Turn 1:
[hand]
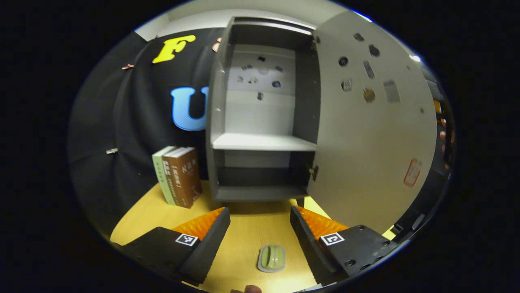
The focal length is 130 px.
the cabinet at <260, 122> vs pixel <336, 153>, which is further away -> The cabinet at <260, 122>
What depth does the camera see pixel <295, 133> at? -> Approximately 653 mm
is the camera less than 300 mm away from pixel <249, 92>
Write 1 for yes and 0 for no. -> 0
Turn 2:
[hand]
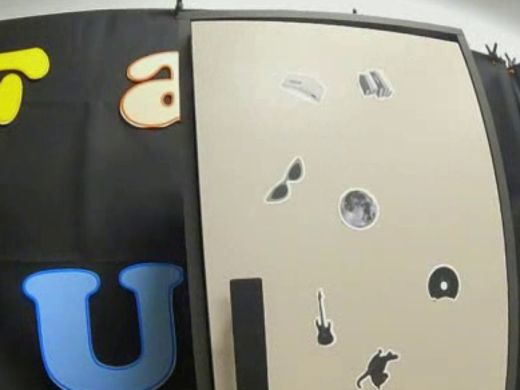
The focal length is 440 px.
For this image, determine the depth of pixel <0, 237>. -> Approximately 759 mm
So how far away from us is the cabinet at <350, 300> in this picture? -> Approximately 428 mm
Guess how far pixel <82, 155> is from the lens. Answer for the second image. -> Approximately 865 mm
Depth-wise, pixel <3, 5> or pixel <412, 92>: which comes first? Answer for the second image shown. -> Pixel <412, 92>
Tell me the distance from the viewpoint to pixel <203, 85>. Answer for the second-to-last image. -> Approximately 659 mm
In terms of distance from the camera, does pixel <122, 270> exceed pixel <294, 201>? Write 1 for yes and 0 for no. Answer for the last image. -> 1
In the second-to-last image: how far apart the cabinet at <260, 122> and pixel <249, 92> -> Approximately 183 mm
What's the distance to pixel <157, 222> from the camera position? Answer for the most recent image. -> Approximately 865 mm
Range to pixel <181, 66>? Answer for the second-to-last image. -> Approximately 571 mm
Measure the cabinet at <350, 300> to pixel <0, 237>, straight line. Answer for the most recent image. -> Approximately 711 mm
